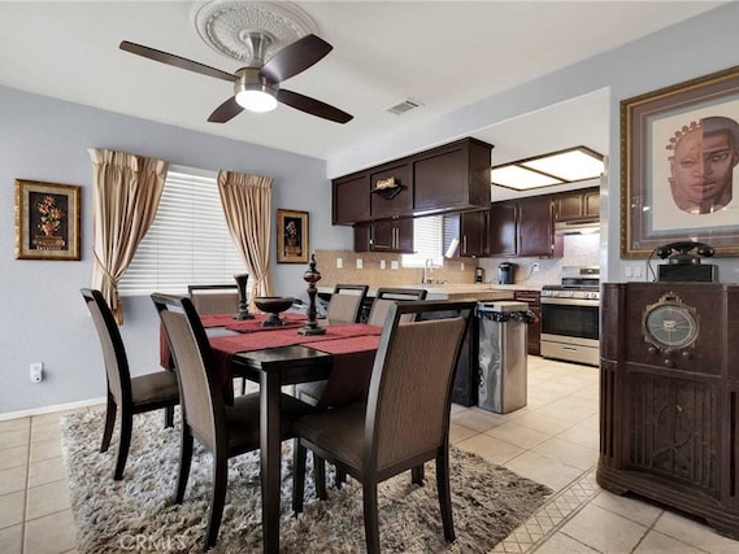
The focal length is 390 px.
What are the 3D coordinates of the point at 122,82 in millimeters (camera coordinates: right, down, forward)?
(-1757, -1386, 2718)

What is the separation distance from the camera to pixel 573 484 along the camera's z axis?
2.04 metres

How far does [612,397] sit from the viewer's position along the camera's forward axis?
201cm

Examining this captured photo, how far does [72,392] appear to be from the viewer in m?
3.09

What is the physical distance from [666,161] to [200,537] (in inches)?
112

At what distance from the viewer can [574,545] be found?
159cm

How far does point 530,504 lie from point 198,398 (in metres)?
1.59

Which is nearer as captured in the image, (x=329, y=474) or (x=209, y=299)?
(x=329, y=474)

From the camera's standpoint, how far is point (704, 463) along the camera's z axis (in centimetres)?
175

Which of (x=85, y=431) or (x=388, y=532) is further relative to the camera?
(x=85, y=431)

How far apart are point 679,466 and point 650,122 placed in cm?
173

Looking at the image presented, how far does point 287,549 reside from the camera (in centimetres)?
149

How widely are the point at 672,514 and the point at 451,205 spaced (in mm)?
2406

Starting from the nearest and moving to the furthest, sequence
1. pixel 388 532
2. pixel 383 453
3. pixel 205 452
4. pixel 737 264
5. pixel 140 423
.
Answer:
pixel 383 453 < pixel 388 532 < pixel 737 264 < pixel 205 452 < pixel 140 423

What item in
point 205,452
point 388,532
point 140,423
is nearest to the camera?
point 388,532

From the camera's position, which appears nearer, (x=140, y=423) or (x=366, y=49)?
(x=366, y=49)

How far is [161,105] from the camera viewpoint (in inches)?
123

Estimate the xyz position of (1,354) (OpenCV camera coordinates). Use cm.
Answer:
(-273, 58, 281)

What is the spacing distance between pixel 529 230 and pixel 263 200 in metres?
3.63

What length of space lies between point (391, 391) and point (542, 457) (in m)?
1.58

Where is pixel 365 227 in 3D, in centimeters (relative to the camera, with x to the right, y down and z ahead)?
(-5, -61, 475)

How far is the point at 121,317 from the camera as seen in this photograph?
3249 mm

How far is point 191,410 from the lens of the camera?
1.65 metres
